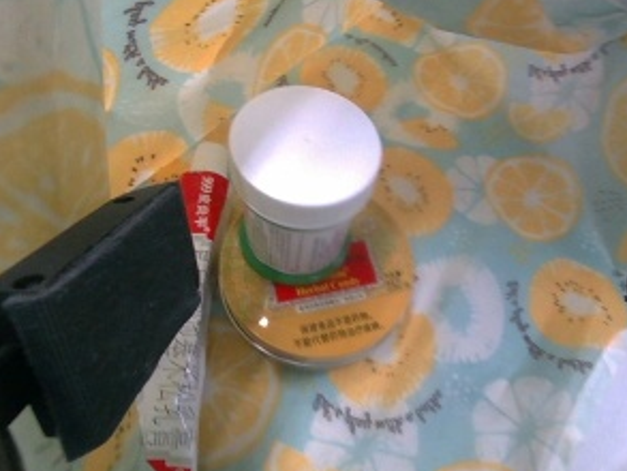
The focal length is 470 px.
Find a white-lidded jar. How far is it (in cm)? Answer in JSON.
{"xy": [302, 159], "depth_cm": 12.2}
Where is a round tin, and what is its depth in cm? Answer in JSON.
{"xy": [324, 320], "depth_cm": 15.8}
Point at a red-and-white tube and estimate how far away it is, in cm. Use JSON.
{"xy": [178, 384], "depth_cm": 15.3}
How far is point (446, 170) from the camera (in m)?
0.229
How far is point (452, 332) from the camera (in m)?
0.189
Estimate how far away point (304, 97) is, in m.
0.129
